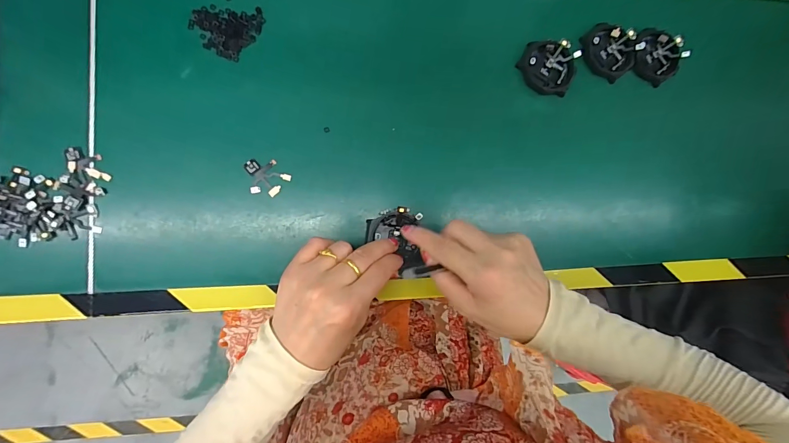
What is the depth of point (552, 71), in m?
0.319
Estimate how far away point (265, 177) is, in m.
0.285
